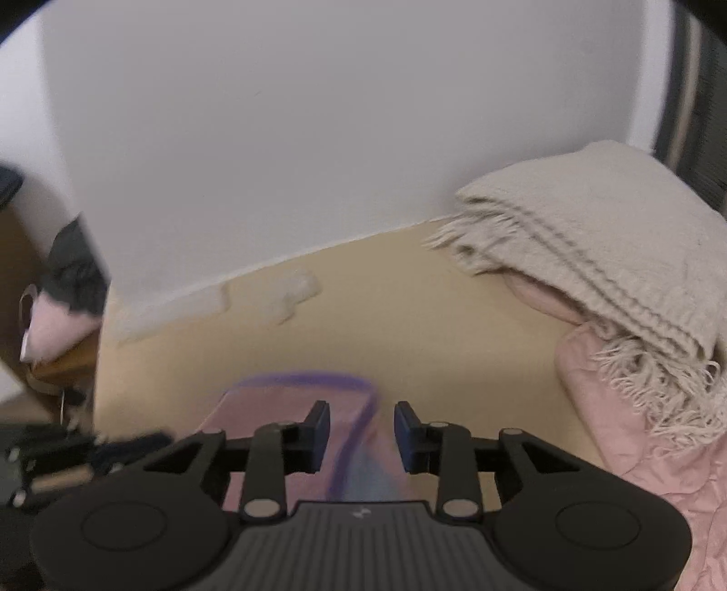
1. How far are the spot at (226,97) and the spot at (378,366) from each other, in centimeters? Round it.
23 cm
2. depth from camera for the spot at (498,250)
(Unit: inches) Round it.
11 in
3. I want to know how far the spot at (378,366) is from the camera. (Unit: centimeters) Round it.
24 cm
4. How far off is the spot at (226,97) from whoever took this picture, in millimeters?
194 mm
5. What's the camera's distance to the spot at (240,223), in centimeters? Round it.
28 cm
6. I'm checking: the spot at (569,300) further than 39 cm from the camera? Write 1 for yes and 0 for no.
0
